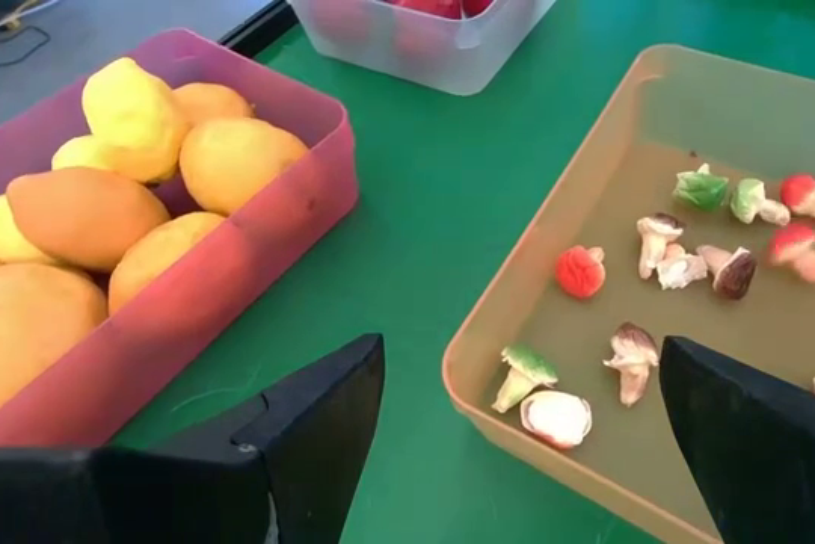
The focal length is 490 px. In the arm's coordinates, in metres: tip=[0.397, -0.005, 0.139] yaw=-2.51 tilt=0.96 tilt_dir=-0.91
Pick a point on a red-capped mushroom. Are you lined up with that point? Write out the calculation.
Red-capped mushroom: pixel (796, 239)
Where the gripper would land if lowered vertically: (500, 496)
Offset right in the picture ≈ 0.171 m
Offset up in the picture ≈ 0.127 m
Picture right, in the arm's axes = (cos(yaw), sin(yaw)) = (cos(-2.51), sin(-2.51)) = (-0.807, -0.590)
Picture up, in the arm's axes = (-sin(yaw), cos(yaw)) = (0.590, -0.807)
Move = offset right · picture right + offset up · picture up = 0.171 · (-0.807, -0.590) + 0.127 · (0.590, -0.807) = (-0.063, -0.203) m
New position = tip + move = (0.397, -0.005) + (-0.063, -0.203) = (0.334, -0.208) m
Length of the move = √((-0.063)² + (-0.203)²) = 0.213 m
Lined up (within 0.02 m)? 0.213 ≥ 0.02, so no
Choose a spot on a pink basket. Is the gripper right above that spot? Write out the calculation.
Pink basket: pixel (74, 407)
Where the gripper would land if lowered vertically: (500, 496)
Offset right in the picture ≈ -0.199 m
Offset up in the picture ≈ 0.033 m
Picture right, in the arm's axes = (cos(yaw), sin(yaw)) = (cos(-2.51), sin(-2.51)) = (-0.807, -0.590)
Picture up, in the arm's axes = (-sin(yaw), cos(yaw)) = (0.590, -0.807)
Move = offset right · picture right + offset up · picture up = -0.199 · (-0.807, -0.590) + 0.033 · (0.590, -0.807) = (0.180, 0.091) m
New position = tip + move = (0.397, -0.005) + (0.180, 0.091) = (0.577, 0.086) m
Length of the move = √(0.180² + 0.091²) = 0.202 m
Lined up (within 0.02 m)? 0.202 ≥ 0.02, so no
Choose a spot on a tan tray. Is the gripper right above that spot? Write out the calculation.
Tan tray: pixel (701, 108)
Where the gripper would land if lowered vertically: (500, 496)
Offset right in the picture ≈ 0.134 m
Offset up in the picture ≈ 0.215 m
Picture right, in the arm's axes = (cos(yaw), sin(yaw)) = (cos(-2.51), sin(-2.51)) = (-0.807, -0.590)
Picture up, in the arm's axes = (-sin(yaw), cos(yaw)) = (0.590, -0.807)
Move = offset right · picture right + offset up · picture up = 0.134 · (-0.807, -0.590) + 0.215 · (0.590, -0.807) = (0.019, -0.253) m
New position = tip + move = (0.397, -0.005) + (0.019, -0.253) = (0.416, -0.258) m
Length of the move = √(0.019² + (-0.253)²) = 0.254 m
Lined up (within 0.02 m)? 0.254 ≥ 0.02, so no
